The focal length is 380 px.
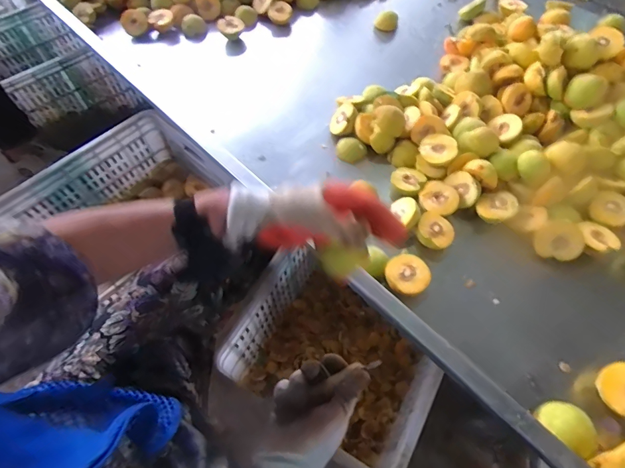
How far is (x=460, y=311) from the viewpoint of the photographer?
547 millimetres

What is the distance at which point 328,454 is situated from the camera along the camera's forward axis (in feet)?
1.29

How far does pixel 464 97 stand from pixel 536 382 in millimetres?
500

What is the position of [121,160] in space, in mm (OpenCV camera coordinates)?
(-504, -193, 1000)

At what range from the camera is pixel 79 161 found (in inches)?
36.67

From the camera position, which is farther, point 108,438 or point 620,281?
point 620,281

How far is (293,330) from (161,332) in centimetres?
44.1

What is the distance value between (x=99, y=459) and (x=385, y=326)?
0.76 m

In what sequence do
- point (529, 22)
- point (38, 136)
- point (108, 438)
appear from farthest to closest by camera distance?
point (38, 136), point (529, 22), point (108, 438)

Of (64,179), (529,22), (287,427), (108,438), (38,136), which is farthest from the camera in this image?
(38,136)

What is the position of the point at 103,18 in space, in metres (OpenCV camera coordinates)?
(-0.532, -0.549, 0.968)

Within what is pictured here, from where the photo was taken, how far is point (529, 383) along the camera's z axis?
49.4cm

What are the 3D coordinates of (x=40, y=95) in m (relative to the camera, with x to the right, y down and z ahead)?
(-0.834, -0.424, 1.165)

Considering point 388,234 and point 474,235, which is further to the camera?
point 474,235

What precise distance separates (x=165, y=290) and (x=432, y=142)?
0.48m

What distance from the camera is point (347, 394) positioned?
1.378 feet

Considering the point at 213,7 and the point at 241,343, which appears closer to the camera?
the point at 241,343

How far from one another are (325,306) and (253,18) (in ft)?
2.46

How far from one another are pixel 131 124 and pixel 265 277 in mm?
586

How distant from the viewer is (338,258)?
0.45 meters

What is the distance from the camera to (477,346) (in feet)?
1.71

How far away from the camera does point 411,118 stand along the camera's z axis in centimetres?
71.4

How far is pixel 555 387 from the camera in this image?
1.629ft
